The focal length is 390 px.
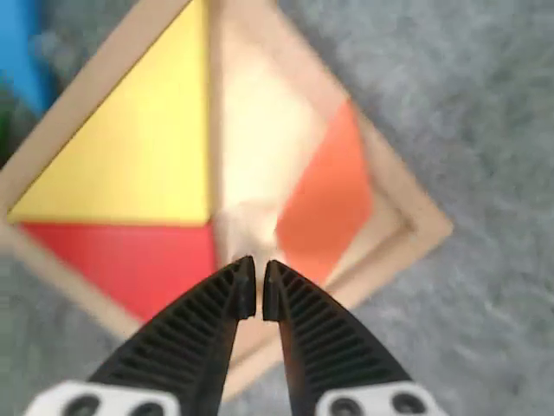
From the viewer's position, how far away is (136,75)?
0.118m

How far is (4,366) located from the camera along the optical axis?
17.1 cm

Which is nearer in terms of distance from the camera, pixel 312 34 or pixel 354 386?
pixel 354 386

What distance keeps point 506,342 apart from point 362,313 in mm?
64

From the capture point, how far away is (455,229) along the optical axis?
147mm

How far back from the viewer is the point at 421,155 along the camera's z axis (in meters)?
0.137

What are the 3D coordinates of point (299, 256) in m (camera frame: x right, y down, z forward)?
(0.005, 0.018, 0.148)

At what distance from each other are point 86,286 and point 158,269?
0.029 m

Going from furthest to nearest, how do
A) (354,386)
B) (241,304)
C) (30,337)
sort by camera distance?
(30,337)
(241,304)
(354,386)

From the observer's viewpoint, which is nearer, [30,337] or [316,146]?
[316,146]

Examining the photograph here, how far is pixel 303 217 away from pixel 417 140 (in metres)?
0.048

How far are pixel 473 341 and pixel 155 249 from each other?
135mm

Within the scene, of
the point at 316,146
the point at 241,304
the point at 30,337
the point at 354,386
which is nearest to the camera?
the point at 354,386

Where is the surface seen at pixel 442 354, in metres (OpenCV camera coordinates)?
(0.067, 0.063, 0.168)

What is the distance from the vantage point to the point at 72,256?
5.53 inches

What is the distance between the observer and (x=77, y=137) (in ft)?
0.409

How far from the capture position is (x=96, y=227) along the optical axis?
0.136 meters

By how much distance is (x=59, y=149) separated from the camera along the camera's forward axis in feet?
0.414

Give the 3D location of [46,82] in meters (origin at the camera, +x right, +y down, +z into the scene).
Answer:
(-0.075, -0.039, 0.122)

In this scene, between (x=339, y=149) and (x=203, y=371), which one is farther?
(x=339, y=149)

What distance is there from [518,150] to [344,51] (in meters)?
0.070

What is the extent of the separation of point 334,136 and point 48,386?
16.7 centimetres

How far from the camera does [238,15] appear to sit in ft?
0.371
